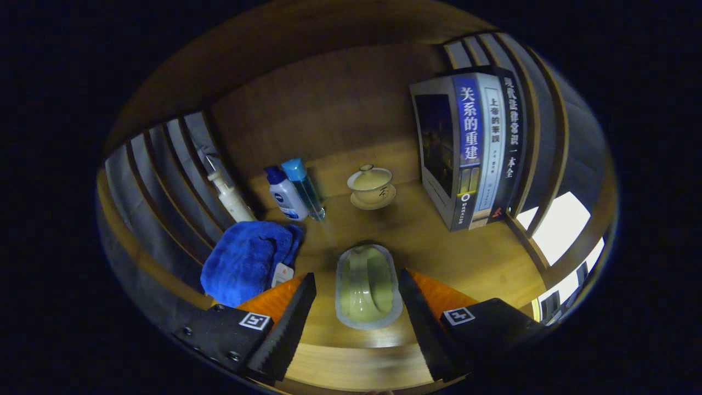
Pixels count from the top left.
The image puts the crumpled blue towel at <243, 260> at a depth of 20.0 centimeters.
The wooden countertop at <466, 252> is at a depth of 21.1 centimeters.
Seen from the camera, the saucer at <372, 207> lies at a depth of 34.3 centimeters.
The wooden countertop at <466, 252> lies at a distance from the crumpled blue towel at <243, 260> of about 31.0 centimeters.
